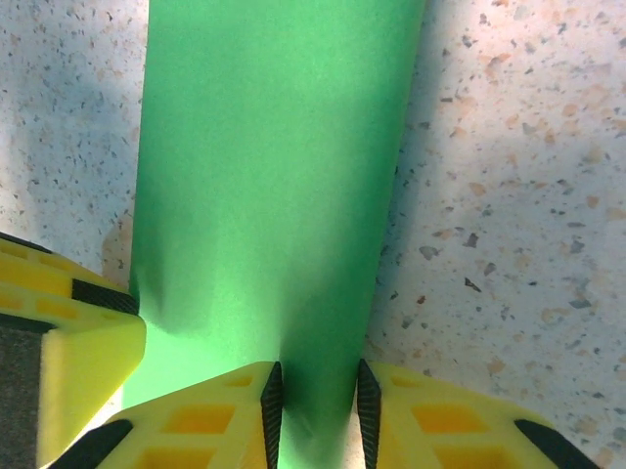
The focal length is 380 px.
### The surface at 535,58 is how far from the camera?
0.076 metres

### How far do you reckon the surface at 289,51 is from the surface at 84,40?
0.091 metres

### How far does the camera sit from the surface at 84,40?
0.134 metres

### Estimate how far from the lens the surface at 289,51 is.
0.090 metres

